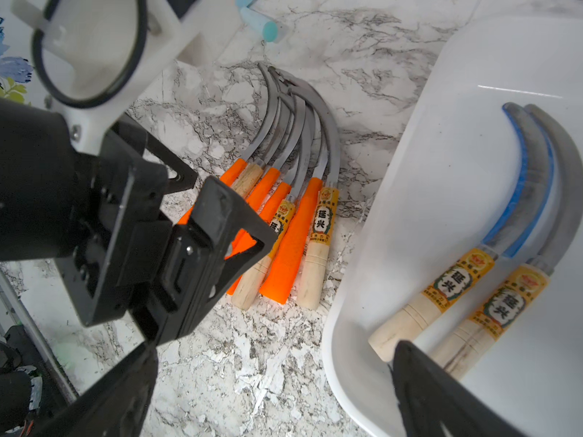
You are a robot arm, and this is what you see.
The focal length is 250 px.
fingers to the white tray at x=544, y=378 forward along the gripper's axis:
2.5 in
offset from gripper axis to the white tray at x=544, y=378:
8.9 in right, then 4.4 in down
